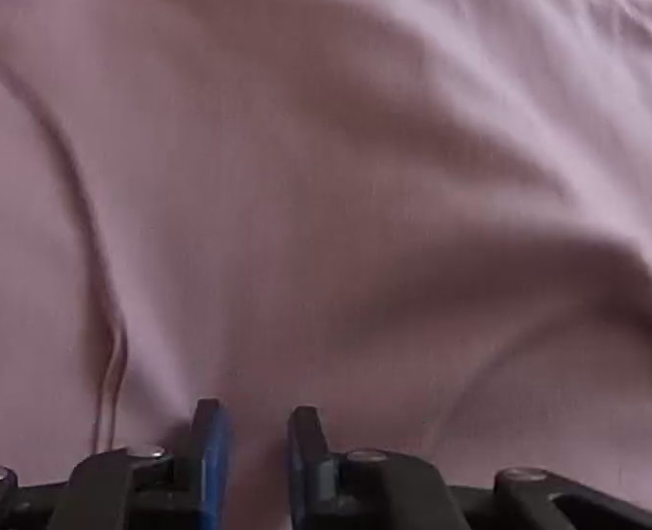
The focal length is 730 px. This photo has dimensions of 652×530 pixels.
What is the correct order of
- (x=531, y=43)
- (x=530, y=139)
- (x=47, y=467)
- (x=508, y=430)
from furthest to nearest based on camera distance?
(x=531, y=43) → (x=530, y=139) → (x=508, y=430) → (x=47, y=467)

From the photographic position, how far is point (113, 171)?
175 millimetres

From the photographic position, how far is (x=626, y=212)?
8.91 inches

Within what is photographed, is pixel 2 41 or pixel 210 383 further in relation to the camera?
pixel 2 41

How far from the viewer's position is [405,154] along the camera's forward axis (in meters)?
0.20

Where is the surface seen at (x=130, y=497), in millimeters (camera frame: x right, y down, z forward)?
(-25, 31, 90)

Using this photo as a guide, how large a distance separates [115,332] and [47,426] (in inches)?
1.02

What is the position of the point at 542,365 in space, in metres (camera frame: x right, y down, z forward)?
(0.058, 0.027, 0.189)

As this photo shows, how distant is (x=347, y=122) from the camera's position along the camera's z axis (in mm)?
200

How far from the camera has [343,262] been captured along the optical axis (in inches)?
7.10

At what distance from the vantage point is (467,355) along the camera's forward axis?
0.18 meters

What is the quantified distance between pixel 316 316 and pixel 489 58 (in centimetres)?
11.7

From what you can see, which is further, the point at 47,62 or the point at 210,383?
the point at 47,62

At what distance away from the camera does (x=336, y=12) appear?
8.50 inches

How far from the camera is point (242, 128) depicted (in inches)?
7.60

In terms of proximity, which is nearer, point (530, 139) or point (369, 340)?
point (369, 340)

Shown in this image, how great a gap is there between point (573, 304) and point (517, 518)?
0.12 m

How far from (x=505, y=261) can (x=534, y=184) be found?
0.094ft

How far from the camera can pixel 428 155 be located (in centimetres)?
19.8

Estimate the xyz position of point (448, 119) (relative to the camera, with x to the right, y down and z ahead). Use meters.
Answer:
(0.035, -0.041, 0.201)

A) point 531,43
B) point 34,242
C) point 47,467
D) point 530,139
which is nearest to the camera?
point 47,467

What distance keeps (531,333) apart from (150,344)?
0.10m

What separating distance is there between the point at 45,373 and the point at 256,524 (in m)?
0.06
